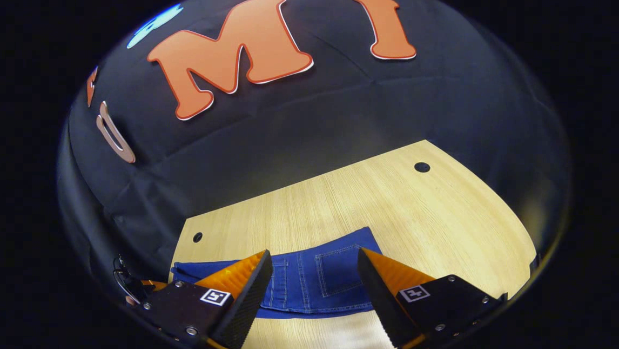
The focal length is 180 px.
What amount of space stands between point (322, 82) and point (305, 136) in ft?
0.553

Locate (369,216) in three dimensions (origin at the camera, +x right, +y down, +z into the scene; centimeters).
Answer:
(14.8, 11.6, 39.4)

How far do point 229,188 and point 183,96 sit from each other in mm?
364

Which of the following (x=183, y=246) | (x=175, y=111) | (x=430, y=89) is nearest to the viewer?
(x=175, y=111)

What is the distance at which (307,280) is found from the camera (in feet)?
0.923

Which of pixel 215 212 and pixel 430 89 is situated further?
pixel 215 212

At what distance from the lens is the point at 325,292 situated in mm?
248

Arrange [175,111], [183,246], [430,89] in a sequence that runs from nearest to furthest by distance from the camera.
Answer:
[175,111], [430,89], [183,246]

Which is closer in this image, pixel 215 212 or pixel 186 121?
pixel 186 121

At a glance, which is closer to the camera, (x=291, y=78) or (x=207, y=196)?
(x=291, y=78)

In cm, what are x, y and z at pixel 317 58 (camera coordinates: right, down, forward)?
(1.9, -29.9, 30.9)

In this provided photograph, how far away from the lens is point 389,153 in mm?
565

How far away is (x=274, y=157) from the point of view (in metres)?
0.484

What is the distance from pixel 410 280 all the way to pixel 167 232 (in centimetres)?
96.7

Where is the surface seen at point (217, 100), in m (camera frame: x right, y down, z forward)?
(-0.215, -0.198, 0.329)

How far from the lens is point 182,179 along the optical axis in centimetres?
46.5

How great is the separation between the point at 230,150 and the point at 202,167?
0.395 feet

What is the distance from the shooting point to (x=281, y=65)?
306 millimetres

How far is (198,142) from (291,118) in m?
0.262

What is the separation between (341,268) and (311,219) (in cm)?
18.1

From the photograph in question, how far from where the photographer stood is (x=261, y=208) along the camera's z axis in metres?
0.542

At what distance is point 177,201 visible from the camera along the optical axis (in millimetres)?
525

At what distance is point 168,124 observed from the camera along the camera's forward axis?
1.075 feet
